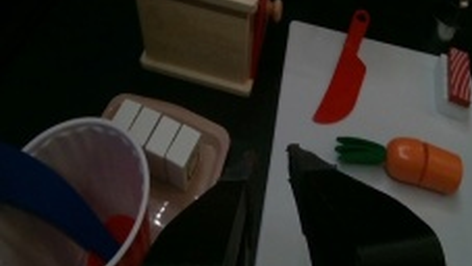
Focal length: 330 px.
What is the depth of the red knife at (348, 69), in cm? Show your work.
Real span ≈ 3.9 cm
Edge pixels: (338, 65), (365, 76)
Span in the image = √((365 − 338)² + (76 − 65)²) = 29 px
Depth = focal length × real span ÷ span in the image = 330 × 3.9 ÷ 29 = 44.4 cm
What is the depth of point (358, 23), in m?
0.495
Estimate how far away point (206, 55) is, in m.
0.393
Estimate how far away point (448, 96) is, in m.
0.415
